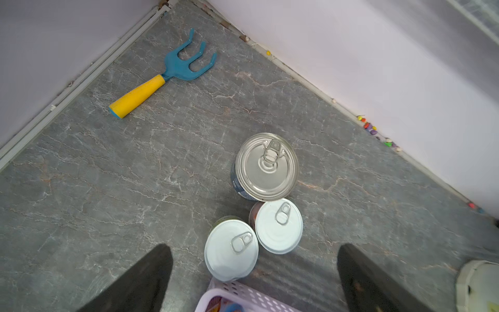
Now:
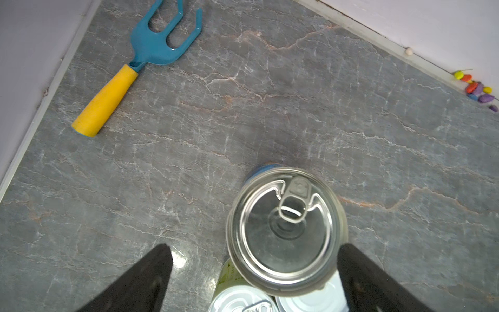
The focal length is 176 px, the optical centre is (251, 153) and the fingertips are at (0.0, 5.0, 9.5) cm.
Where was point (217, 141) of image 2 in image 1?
[216, 134]
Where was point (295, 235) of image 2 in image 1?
[271, 170]
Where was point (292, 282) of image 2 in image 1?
[270, 196]
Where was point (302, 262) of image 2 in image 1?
[275, 185]
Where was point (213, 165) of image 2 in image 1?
[212, 150]
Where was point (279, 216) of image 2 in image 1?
[264, 158]
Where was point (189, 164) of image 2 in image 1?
[194, 148]
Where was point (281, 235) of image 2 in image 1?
[264, 169]
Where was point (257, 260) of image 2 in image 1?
[250, 181]
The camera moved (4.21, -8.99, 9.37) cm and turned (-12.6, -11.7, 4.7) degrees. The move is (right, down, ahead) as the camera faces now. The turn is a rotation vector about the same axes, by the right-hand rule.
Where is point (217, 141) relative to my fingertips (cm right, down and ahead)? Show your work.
Match in image 1: (216, 134)
Lens distortion: small
Without the rotation = (216, 134) rotated by (12.6, 11.7, -4.7) degrees = (249, 96)
Disparity in y = 96 - 141 = -45 px
Pixels from centre = 96 - 153 = -57 px
Depth = (focal length × move down - pixels from centre × move ahead) / disparity = (176 × (-8.99) - (-57) × 9.37) / (-45) = (-1582.24 - (-534.09)) / (-45) = -1048.15 / (-45) = 23.3 cm
Right of the camera = (x - centre x) × depth / focal length = (217 - 251) × 23.3 / 176 = -4.5 cm
Down from the camera = (y - centre y) × depth / focal length = (141 - 153) × 23.3 / 176 = -1.6 cm
From the fingertips = (right, down, depth) - fingertips = (-4.5, -1.6, 23.3) - (0.0, 5.0, 9.5) = (-4.5, -6.6, 13.8) cm
Between the fingers? no
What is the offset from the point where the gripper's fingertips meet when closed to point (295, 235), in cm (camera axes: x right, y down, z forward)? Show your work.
Match in image 1: (271, 170)
Lens distortion: small
Without the rotation = (271, 170) rotated by (12.6, 11.7, -4.7) degrees = (309, 128)
Disparity in y = 128 - 235 = -107 px
Pixels from centre = 128 - 153 = -25 px
Depth = (focal length × move down - pixels from centre × move ahead) / disparity = (176 × (-8.99) - (-25) × 9.37) / (-107) = (-1582.24 - (-234.25)) / (-107) = -1347.99 / (-107) = 12.6 cm
Right of the camera ≈ 3.1 cm
Down from the camera ≈ 5.5 cm
From the fingertips = (right, down, depth) - fingertips = (3.1, 5.5, 12.6) - (0.0, 5.0, 9.5) = (3.1, 0.5, 3.1) cm
Between the fingers? no
